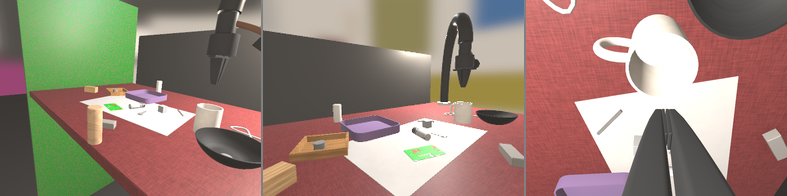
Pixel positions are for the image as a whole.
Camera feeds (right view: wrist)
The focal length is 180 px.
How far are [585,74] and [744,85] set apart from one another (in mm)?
237

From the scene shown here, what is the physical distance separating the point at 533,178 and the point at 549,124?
7.21 inches

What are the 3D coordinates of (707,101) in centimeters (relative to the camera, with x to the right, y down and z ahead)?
(8.2, 0.6, 29.1)

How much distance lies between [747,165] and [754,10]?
1.078ft

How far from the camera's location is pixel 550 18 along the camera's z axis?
0.213 m

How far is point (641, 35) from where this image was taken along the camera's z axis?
6.29 inches

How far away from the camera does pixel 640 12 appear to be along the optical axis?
0.212 metres

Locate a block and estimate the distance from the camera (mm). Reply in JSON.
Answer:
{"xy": [776, 143], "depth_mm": 331}

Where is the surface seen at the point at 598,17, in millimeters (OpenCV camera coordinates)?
(-69, -95, 214)

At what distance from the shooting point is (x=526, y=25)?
0.216 meters

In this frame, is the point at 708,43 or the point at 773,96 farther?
the point at 773,96

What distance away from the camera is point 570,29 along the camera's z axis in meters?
0.220

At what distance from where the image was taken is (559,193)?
0.400 m

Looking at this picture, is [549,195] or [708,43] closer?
[708,43]

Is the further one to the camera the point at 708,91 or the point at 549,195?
the point at 549,195

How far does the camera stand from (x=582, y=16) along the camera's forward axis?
21.2cm

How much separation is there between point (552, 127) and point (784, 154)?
0.436 m

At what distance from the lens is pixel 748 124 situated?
0.325m

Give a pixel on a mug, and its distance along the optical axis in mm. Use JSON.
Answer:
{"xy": [654, 57], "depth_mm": 241}
